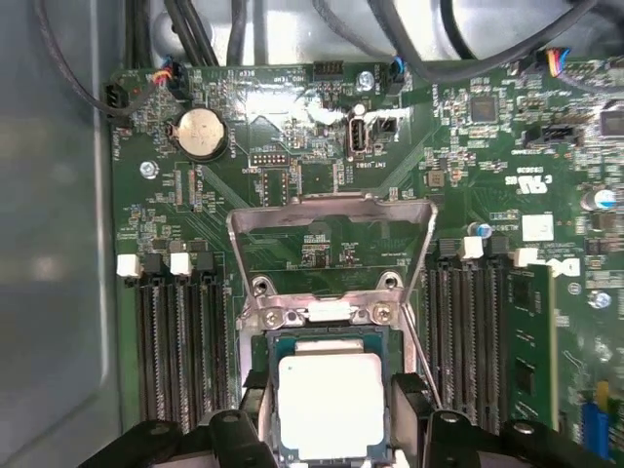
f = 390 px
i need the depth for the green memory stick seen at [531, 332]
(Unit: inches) 5.8 in.
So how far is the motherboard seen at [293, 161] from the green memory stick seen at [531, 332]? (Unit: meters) 0.118 m.
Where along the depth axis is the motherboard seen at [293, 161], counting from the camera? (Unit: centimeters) 16.8 cm.
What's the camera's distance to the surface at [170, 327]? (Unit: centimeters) 16.4 cm.
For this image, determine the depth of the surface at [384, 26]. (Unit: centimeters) 12.6 cm.
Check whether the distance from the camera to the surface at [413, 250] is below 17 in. Yes.
